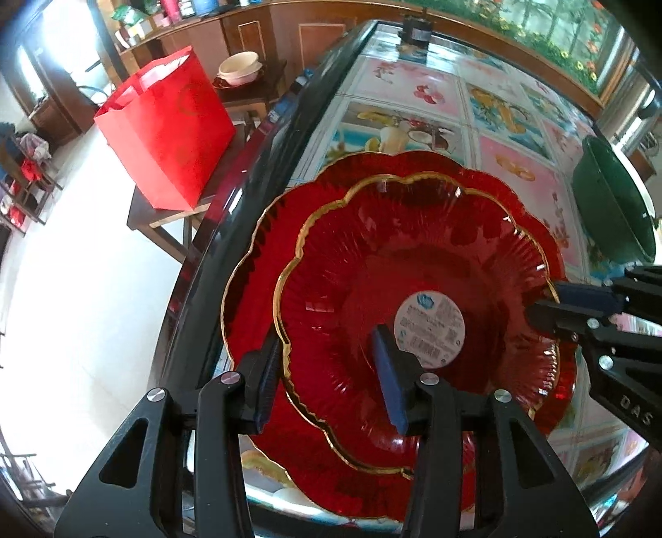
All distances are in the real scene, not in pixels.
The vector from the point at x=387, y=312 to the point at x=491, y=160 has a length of 0.195m.
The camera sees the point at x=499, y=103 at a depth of 0.244m.
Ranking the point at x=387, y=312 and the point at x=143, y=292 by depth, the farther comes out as the point at x=143, y=292.
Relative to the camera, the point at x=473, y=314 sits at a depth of 0.133m.
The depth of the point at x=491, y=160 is 0.198m.
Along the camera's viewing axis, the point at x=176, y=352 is 0.142m out.
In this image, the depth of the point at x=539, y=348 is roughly 0.106m.
